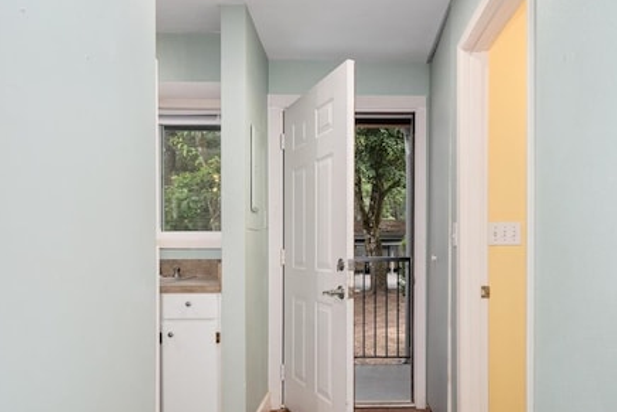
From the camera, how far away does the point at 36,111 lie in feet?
2.70

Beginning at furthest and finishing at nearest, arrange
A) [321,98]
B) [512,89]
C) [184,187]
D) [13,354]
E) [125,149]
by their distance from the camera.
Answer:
[184,187] > [321,98] > [512,89] > [125,149] > [13,354]

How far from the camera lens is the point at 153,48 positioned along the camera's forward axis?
1343 millimetres

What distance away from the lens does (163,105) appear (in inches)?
135

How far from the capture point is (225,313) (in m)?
2.76

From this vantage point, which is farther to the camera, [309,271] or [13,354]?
[309,271]

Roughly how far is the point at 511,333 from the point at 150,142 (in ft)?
6.54

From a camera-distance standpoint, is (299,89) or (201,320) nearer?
(201,320)

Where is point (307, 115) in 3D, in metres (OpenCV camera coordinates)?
(0.00, -0.57, 3.10)

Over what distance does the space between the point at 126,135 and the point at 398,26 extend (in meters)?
2.17

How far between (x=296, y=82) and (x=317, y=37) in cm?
48

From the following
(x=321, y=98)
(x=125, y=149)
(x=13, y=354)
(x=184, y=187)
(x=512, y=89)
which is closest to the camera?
(x=13, y=354)

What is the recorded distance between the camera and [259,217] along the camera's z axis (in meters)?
3.18

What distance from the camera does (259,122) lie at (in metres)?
3.24

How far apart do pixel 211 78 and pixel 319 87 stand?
74 centimetres

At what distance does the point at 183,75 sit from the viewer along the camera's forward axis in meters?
3.21

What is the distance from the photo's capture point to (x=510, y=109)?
2.45 m

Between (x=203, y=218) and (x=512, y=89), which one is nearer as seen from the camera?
(x=512, y=89)

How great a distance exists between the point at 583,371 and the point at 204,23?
277cm

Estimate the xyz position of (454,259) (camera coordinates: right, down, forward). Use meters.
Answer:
(0.75, 0.27, 2.43)

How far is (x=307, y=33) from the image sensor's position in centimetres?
305

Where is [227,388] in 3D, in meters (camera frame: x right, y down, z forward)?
(-0.44, 1.00, 2.74)

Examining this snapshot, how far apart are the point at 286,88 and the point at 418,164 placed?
1087 millimetres
